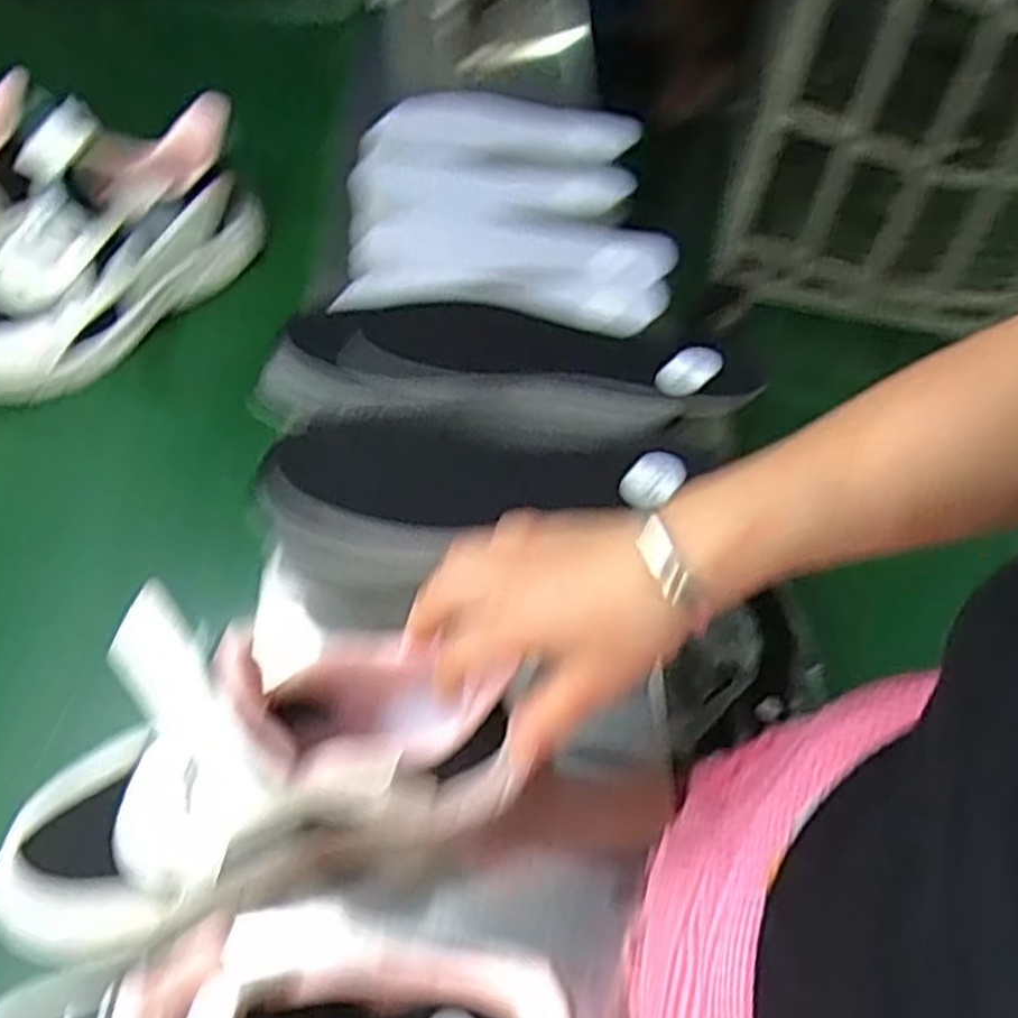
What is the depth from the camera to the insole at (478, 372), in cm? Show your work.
Edge pixels: (269, 359), (763, 388)
True span across the view ≈ 29.7 cm
Span in pixels = √((763 - 269)² + (388 - 359)²) = 495 px
Focal length ≈ 890 px
Distance from the camera = focal length · true span / span in pixels = 890 · 29.7 / 495 = 53.4 cm
